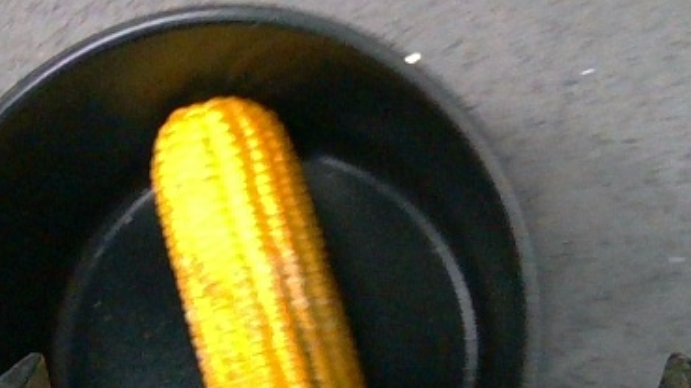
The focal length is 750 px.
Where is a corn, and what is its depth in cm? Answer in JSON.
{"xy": [273, 346], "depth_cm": 21.6}
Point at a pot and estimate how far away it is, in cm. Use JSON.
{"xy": [38, 245], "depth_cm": 25.7}
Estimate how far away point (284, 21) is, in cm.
20.2
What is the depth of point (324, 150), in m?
0.269
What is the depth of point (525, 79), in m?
0.278
